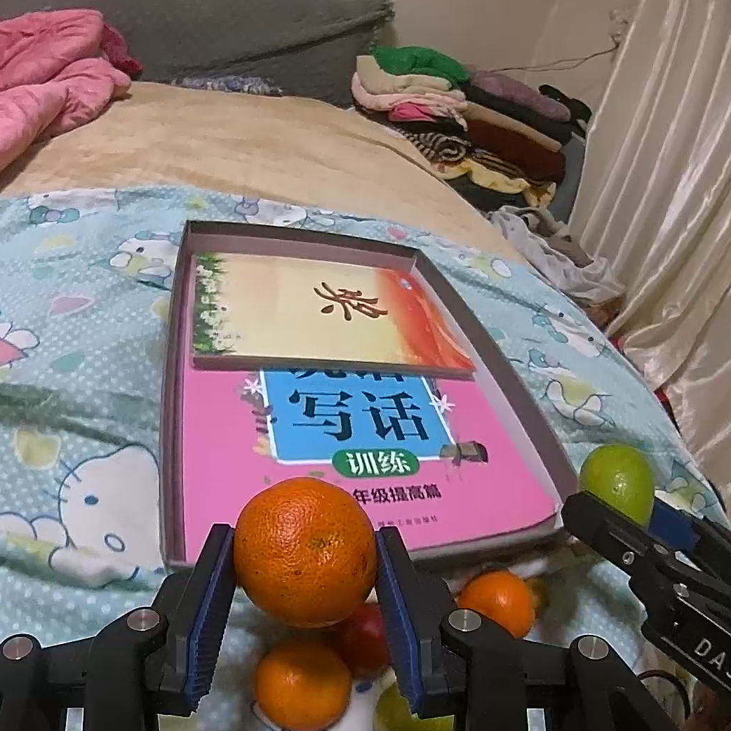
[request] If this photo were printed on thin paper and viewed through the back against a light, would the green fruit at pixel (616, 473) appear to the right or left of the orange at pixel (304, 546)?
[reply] Left.
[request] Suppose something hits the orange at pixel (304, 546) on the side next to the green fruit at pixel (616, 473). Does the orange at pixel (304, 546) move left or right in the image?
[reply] Left.
